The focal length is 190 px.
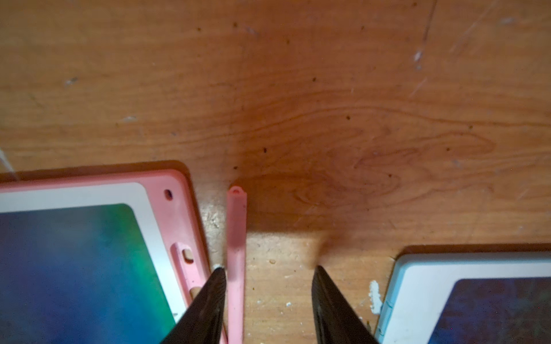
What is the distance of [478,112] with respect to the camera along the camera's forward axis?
0.07 m

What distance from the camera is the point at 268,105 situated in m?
0.07

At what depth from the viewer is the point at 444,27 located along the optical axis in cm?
6.5

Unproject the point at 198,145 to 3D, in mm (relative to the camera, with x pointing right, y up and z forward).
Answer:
(-30, 9, 79)

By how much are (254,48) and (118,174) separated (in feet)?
0.24

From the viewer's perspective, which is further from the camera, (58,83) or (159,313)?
(159,313)

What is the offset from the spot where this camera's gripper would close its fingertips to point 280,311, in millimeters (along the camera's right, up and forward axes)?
(5, -27, 18)

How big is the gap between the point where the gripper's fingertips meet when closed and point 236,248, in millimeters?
23

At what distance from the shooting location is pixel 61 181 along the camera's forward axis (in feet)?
0.27

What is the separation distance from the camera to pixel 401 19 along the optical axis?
6.4cm

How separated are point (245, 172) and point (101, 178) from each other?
62 mm

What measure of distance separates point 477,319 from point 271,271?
0.395 feet

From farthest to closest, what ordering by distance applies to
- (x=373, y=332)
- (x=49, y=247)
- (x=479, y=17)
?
(x=373, y=332), (x=49, y=247), (x=479, y=17)

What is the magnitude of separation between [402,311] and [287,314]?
64 millimetres

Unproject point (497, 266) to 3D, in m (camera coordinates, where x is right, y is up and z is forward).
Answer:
(0.111, -0.045, 0.095)

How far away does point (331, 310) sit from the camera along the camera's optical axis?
69 mm

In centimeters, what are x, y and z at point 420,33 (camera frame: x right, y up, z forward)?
(5.1, 4.3, 6.5)

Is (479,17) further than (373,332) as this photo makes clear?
No

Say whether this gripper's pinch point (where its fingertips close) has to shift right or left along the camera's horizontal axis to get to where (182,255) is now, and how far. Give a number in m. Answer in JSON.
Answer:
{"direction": "left", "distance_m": 0.046}

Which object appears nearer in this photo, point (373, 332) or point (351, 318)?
point (351, 318)

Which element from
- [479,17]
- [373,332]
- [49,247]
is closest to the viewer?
[479,17]

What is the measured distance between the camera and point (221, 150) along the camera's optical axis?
0.08 metres

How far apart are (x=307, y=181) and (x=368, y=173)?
26 mm

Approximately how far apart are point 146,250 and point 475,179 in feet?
0.51

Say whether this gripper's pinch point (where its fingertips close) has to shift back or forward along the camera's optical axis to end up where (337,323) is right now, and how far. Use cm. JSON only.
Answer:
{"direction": "back", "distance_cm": 3.2}

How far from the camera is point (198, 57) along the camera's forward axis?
0.223 ft

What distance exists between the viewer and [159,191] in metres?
0.08
